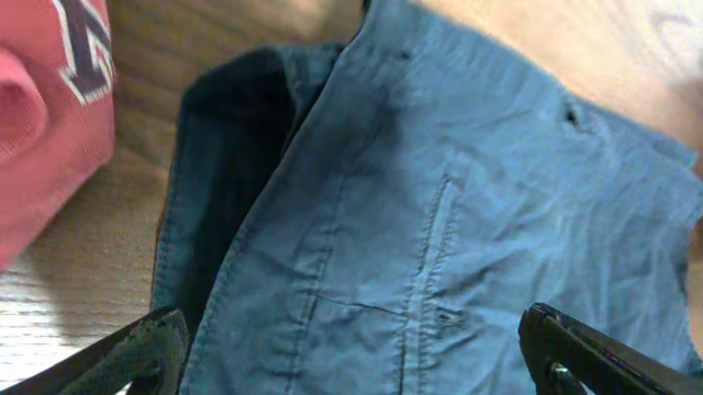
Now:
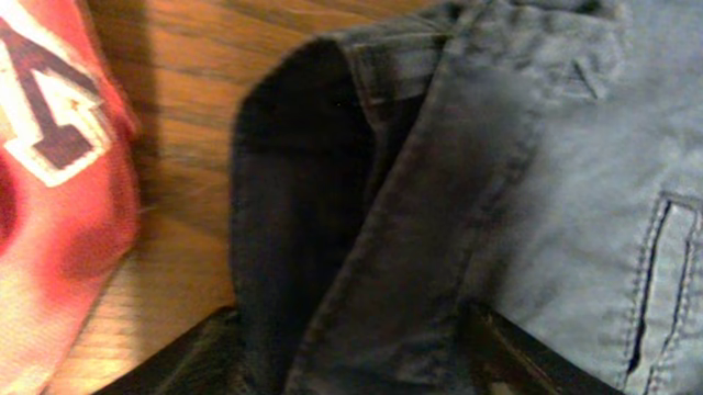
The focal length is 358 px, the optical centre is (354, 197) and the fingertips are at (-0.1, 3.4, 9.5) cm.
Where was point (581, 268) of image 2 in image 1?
[402, 212]
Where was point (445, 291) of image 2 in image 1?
[327, 214]
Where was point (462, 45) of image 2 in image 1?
[345, 62]
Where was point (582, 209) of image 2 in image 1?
[405, 176]
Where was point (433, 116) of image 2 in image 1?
[326, 98]
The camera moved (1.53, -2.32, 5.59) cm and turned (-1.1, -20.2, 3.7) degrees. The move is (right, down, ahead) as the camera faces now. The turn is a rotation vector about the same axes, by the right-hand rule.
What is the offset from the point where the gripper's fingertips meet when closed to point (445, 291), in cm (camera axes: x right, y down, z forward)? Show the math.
In image 1: (327, 214)
Lens distortion: small
Corrected for the turn = (327, 214) rotated by (1.1, 20.2, -3.7) degrees = (457, 205)
Shift in y = 205 - 291 = -86 px
Pixels from centre = 205 - 197 = 8 px
Depth = (focal length × move down - pixels from centre × move ahead) / shift = (358 × (-2.32) - 8 × 5.59) / (-86) = (-830.56 - 44.72) / (-86) = -875.28 / (-86) = 10.2 cm
Right of the camera = (x - centre x) × depth / focal length = (445 - 354) × 10.2 / 358 = 2.6 cm
Down from the camera = (y - centre y) × depth / focal length = (291 - 197) × 10.2 / 358 = 2.7 cm
From the fingertips = (right, down, depth) - fingertips = (2.6, 2.7, 10.2) - (-0.1, 3.4, 9.5) = (2.7, -0.7, 0.7) cm
Between the fingers? maybe
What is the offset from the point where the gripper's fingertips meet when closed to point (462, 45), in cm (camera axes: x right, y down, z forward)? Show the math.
In image 1: (345, 62)
Lens distortion: small
Corrected for the turn = (345, 62) rotated by (1.1, 20.2, -3.7) degrees = (466, 44)
Shift in x = 466 - 462 = 4 px, too small to triangulate
Estimated depth ≈ 9.1 cm
Right of the camera = (x - centre x) × depth / focal length = (462 - 354) × 9.1 / 358 = 2.7 cm
Down from the camera = (y - centre y) × depth / focal length = (45 - 197) × 9.1 / 358 = -3.9 cm
From the fingertips = (right, down, depth) - fingertips = (2.7, -3.9, 9.1) - (-0.1, 3.4, 9.5) = (2.8, -7.3, -0.4) cm
Between the fingers? no
